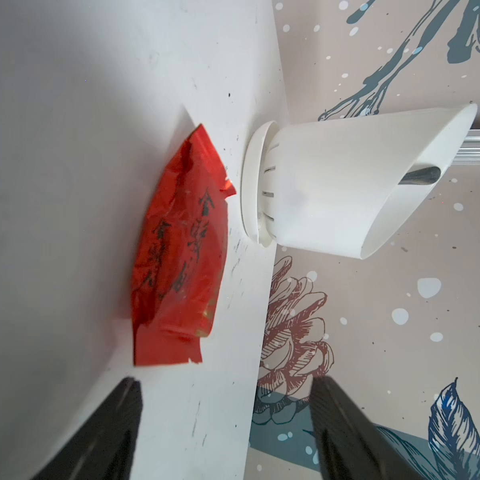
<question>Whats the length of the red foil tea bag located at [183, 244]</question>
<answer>10.2 cm</answer>
